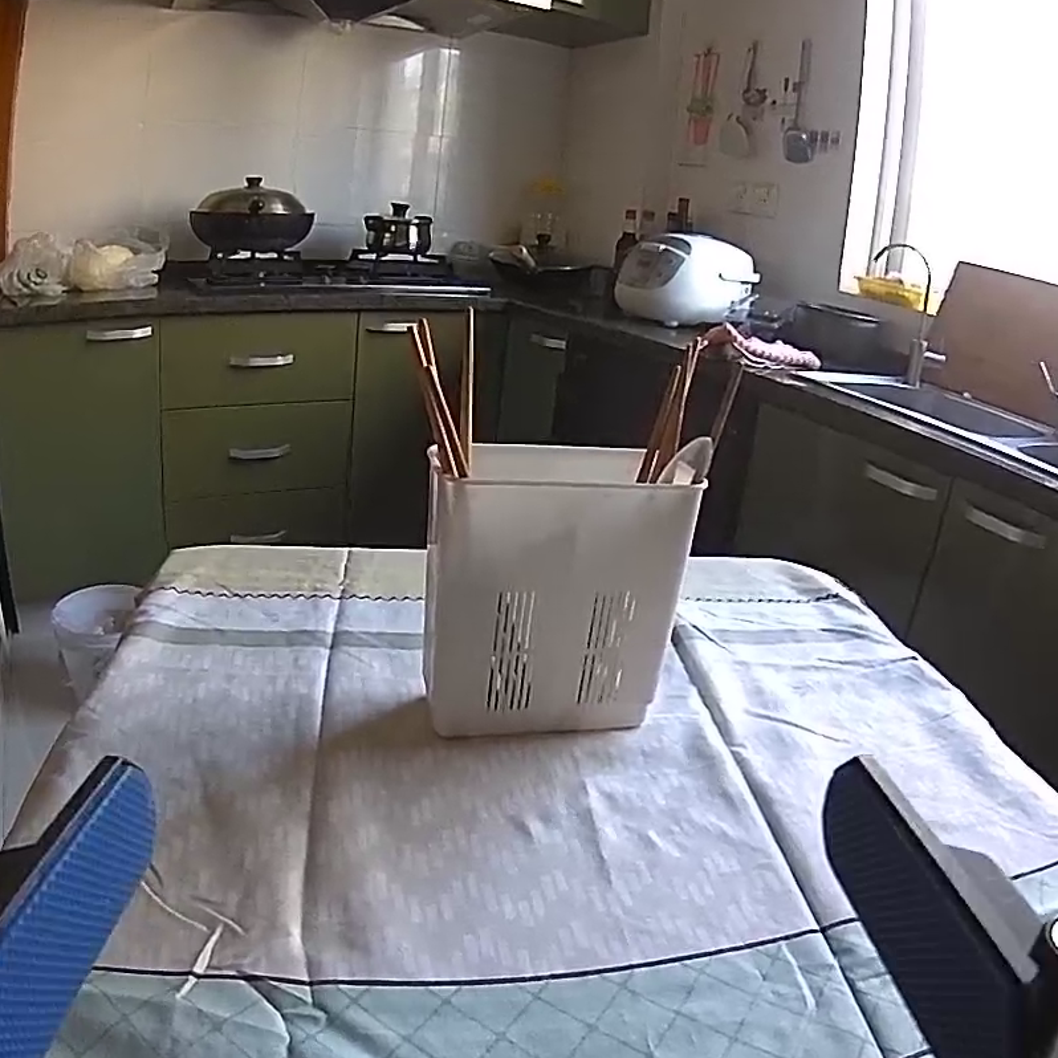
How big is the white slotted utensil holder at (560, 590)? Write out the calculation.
Actual size ≈ 16.4 cm
Edges: (558, 729), (568, 447)
Size in the image = √((568 − 558)² + (729 − 447)²) = 282 px
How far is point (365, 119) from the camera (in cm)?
217.2
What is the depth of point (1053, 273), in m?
1.346
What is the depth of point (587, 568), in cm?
42.8
